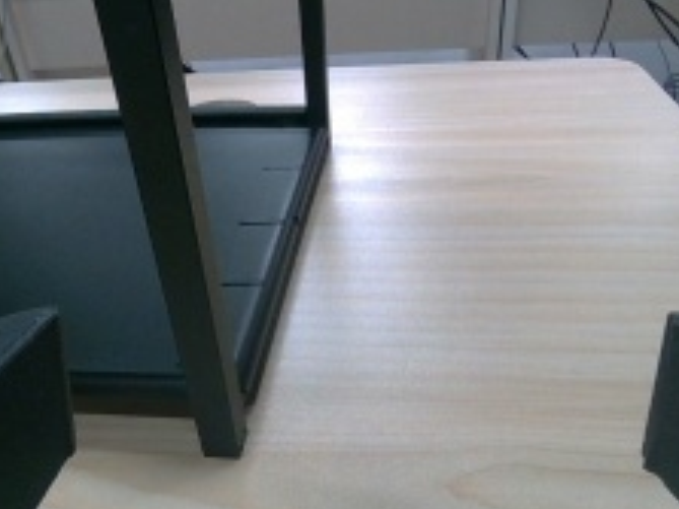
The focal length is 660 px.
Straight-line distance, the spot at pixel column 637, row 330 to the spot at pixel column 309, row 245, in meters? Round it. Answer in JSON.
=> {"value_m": 0.13}
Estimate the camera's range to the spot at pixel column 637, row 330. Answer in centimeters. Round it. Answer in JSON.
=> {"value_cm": 22}
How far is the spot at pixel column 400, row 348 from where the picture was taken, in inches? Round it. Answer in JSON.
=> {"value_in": 9}
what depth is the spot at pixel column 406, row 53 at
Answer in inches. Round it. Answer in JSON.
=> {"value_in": 59}
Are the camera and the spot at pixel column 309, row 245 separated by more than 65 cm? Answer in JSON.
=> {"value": false}
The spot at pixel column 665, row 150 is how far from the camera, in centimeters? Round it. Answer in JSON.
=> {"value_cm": 35}
